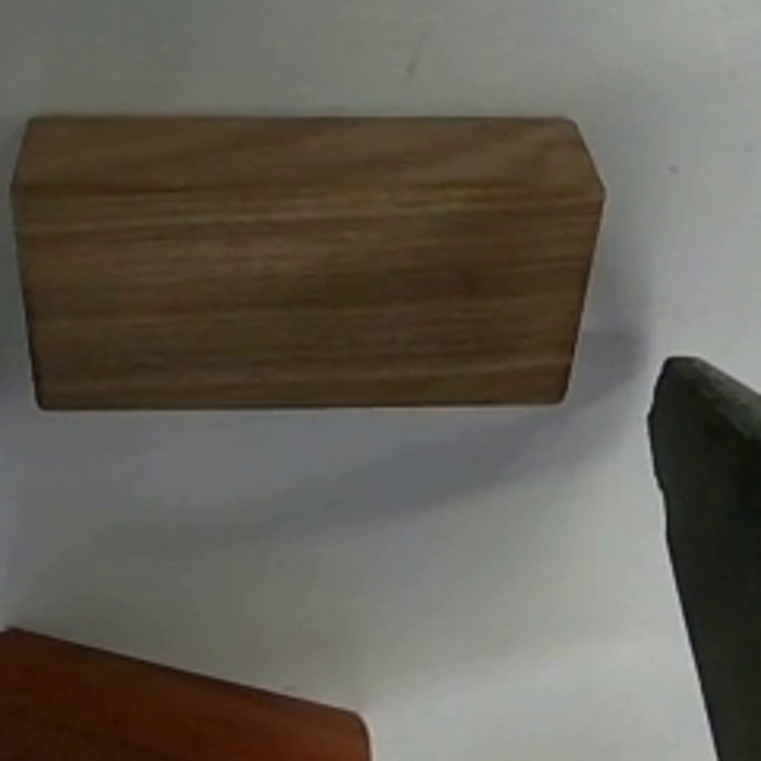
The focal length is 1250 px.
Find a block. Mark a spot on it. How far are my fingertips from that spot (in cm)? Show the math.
Where the fingertips would meet: pixel (303, 378), depth ≈ 14.9 cm
Block: pixel (213, 263), depth ≈ 12.6 cm
Ahead = object depth - fingertip depth = 12.6 - 14.9 = -2.3 cm
Right of the fingertips ≈ -0.8 cm
Down from the fingertips ≈ -1.4 cm
Total distance = √(ahead² + right² + down²) = √((-2.3)² + (-0.8)² + (-1.4)²) = 2.8 cm
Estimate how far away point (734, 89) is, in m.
0.136
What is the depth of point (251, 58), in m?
0.129
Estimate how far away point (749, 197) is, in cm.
14.4
